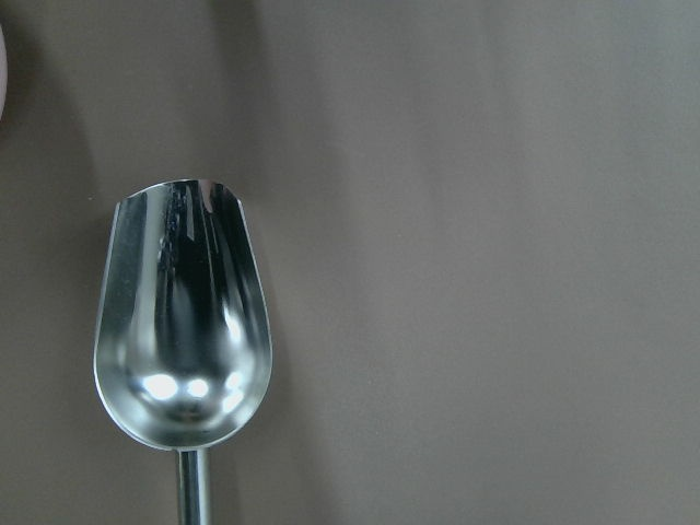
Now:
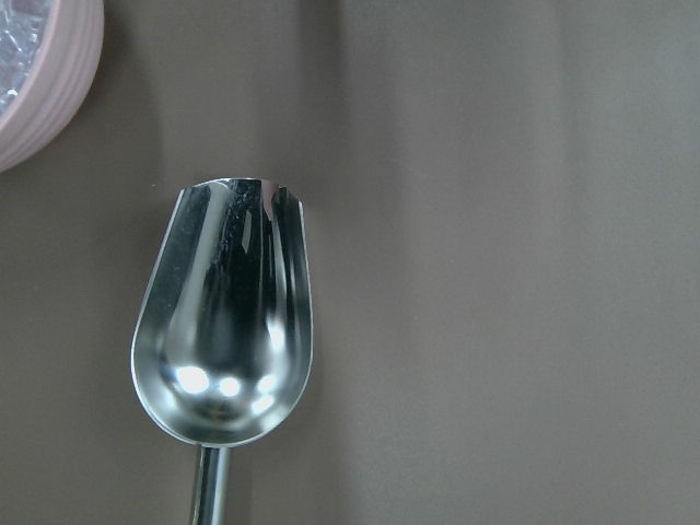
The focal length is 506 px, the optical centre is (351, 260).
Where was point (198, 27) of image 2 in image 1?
[107, 30]
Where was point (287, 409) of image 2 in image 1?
[257, 401]
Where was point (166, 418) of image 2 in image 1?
[140, 429]
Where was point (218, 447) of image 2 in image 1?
[194, 450]
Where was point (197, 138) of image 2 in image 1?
[126, 145]
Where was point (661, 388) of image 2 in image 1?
[608, 327]
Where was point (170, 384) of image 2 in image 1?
[138, 395]
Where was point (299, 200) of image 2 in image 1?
[237, 196]
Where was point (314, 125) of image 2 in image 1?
[243, 117]
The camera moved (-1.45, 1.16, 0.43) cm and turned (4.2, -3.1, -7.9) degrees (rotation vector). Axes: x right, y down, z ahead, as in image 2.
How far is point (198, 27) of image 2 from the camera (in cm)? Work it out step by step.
Same point in image 1: (107, 30)
Lens distortion: small
Corrected for the turn = (107, 30) rotated by (-4.2, 3.1, 7.9) degrees = (176, 50)
Parallax in y = 50 - 27 = 23 px
Pixels from centre = 50 - 260 = -210 px
Depth = (focal length * move down - pixels from centre * move ahead) / parallax = (506 * 1.16 - (-210) * 0.43) / 23 = (586.96 - (-90.3)) / 23 = 677.26 / 23 = 29.4 cm
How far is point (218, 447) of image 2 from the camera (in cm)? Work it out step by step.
Same point in image 1: (194, 450)
Lens distortion: small
Corrected for the turn = (194, 450) rotated by (-4.2, 3.1, 7.9) degrees = (192, 468)
Parallax in x = 192 - 218 = -26 px
Pixels from centre = 192 - 351 = -159 px
Depth = (focal length * move right - pixels from centre * move ahead) / parallax = (506 * (-1.45) - (-159) * 0.43) / (-26) = (-733.7 - (-68.37)) / (-26) = -665.33 / (-26) = 25.6 cm
